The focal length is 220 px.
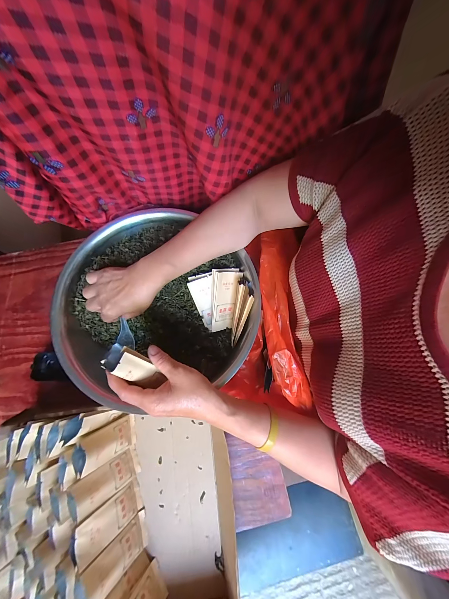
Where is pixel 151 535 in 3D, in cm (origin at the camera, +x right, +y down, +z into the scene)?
(-12.3, 39.7, 36.8)

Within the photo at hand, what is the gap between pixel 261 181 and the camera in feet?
1.078

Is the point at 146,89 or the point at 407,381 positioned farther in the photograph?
the point at 146,89

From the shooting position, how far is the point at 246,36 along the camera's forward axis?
0.198m

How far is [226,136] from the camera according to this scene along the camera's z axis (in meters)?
0.287

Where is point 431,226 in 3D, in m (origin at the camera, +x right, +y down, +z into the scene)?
(0.174, -0.061, 0.184)

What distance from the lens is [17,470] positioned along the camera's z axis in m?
0.310

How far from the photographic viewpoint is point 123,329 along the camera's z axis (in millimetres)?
428

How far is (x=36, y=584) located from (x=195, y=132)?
605mm

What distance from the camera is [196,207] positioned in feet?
1.577

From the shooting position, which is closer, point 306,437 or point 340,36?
point 340,36

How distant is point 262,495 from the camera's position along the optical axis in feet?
1.261

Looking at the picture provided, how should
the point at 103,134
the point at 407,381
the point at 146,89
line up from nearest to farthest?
1. the point at 407,381
2. the point at 146,89
3. the point at 103,134

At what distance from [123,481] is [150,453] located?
0.172ft

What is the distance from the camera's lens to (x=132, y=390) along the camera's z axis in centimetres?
27.4

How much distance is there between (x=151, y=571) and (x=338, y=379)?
433 mm

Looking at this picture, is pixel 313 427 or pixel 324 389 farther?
pixel 313 427

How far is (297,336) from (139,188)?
36.8 cm

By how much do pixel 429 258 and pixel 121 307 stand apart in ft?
1.196

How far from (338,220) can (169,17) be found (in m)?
0.232

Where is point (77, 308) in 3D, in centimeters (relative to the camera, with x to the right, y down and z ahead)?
(-25.6, 1.6, 38.4)

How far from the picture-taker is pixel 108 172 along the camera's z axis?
13.51 inches

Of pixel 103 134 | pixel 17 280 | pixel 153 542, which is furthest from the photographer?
pixel 17 280
